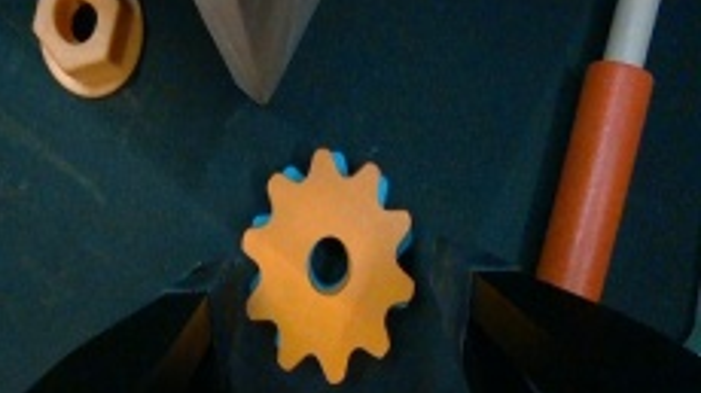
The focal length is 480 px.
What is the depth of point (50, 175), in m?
0.15
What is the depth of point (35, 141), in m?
0.15
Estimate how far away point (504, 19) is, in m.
0.16
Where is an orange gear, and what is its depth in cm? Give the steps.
Pixel: (315, 315)
Edges: (249, 231), (407, 302)
Apparent size = sqrt((407 - 249)^2 + (302 - 231)^2) = 173 px
True size ≈ 4.9 cm
Distance from the camera = focal length * true size / apparent size = 480 * 4.9 / 173 = 13.6 cm
